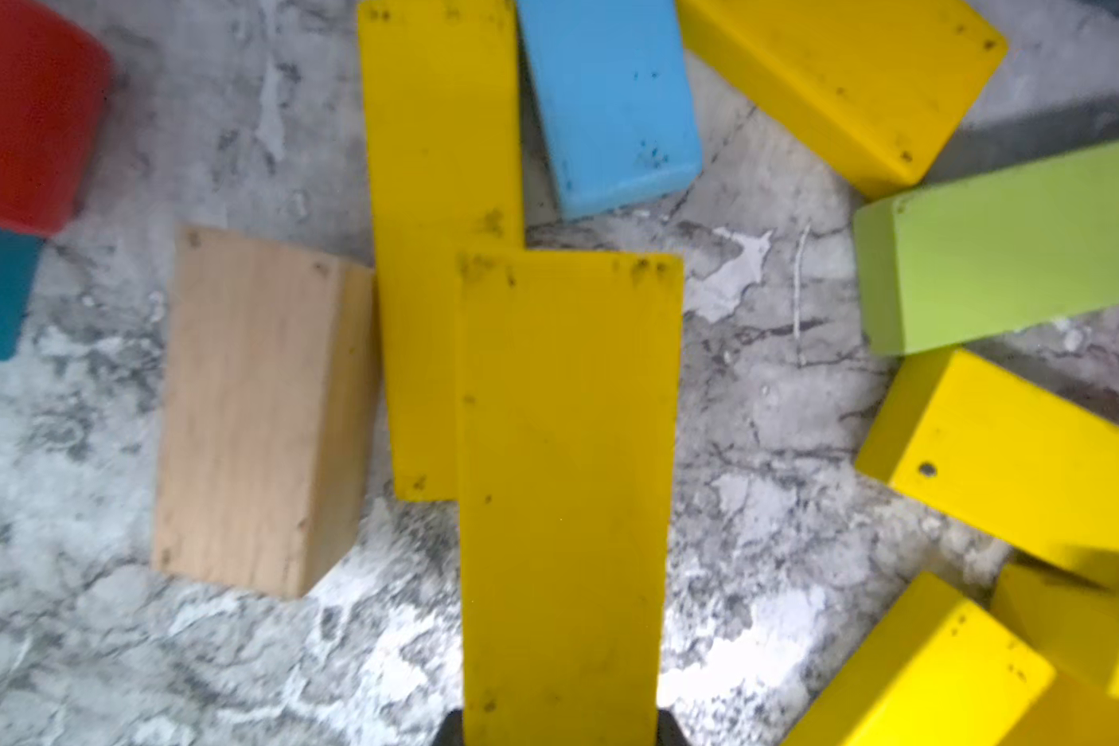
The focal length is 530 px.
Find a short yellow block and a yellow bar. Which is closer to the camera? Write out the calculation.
Short yellow block: pixel (941, 681), depth ≈ 11.7 cm
Yellow bar: pixel (569, 319), depth ≈ 6.7 cm
Comparison: 6.7 < 11.7
Closer: yellow bar
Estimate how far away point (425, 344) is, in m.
0.10
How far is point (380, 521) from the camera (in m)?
0.12
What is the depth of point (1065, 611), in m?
0.11
